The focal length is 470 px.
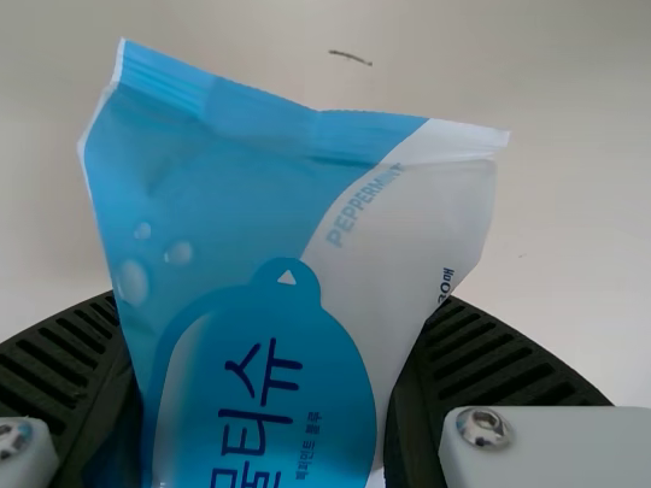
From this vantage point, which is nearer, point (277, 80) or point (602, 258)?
point (277, 80)

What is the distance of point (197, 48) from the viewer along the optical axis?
0.214m

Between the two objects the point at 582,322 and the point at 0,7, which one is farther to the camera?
the point at 582,322

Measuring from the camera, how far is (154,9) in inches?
8.17

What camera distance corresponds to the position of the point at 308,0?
0.222 metres

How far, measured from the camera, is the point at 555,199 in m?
0.269

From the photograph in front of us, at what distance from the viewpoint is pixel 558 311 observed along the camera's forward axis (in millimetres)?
282

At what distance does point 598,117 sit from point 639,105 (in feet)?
0.087

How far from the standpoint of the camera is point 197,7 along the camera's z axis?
0.694 feet

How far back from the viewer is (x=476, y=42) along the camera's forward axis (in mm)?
243

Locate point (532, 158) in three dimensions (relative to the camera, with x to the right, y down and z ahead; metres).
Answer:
(0.113, -0.047, 0.261)

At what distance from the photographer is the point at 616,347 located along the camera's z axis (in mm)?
296

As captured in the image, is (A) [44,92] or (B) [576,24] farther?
(B) [576,24]

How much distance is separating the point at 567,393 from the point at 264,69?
0.630 feet

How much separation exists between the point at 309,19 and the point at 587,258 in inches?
8.11

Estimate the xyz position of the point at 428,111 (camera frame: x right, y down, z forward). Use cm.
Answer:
(5.3, -6.8, 24.4)

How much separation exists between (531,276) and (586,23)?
139 millimetres
